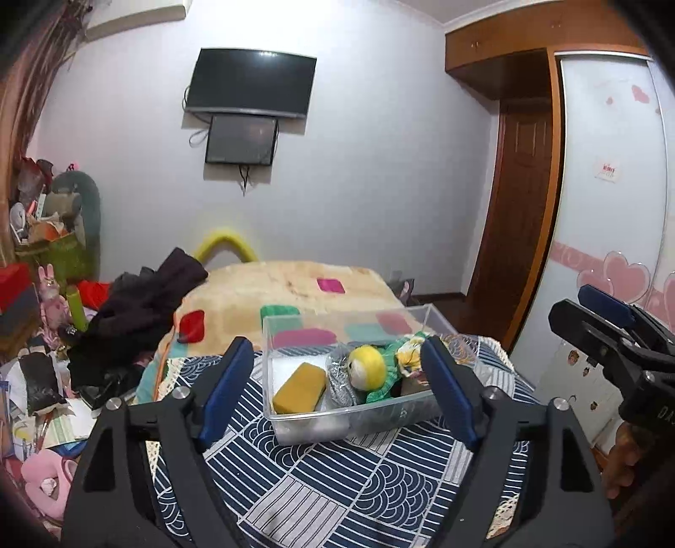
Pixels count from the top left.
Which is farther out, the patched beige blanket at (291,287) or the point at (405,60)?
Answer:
The point at (405,60).
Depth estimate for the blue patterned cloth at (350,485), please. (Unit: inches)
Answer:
About 7.8 inches.
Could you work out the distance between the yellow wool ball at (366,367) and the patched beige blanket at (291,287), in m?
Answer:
About 0.588 meters.
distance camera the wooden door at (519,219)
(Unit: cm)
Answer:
About 173.3 centimeters.
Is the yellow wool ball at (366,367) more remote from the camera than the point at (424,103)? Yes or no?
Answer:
No.
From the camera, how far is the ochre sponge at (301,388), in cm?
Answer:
About 24.7 centimeters.
